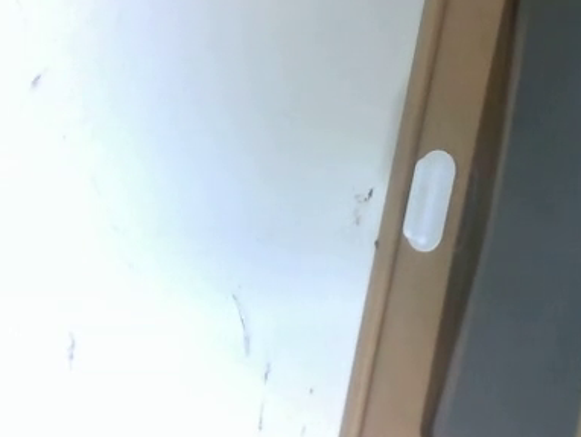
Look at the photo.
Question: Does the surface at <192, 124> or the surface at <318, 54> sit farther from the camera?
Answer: the surface at <318, 54>

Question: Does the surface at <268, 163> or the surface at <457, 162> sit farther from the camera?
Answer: the surface at <457, 162>

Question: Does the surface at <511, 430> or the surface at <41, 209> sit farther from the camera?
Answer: the surface at <511, 430>

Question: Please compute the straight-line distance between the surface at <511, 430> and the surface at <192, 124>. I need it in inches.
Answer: roughly 7.0 inches

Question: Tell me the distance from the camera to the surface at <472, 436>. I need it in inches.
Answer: roughly 14.3 inches

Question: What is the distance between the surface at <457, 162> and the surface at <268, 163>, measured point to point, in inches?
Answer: roughly 3.8 inches

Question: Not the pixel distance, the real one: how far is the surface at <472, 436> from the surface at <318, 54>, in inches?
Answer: roughly 6.3 inches

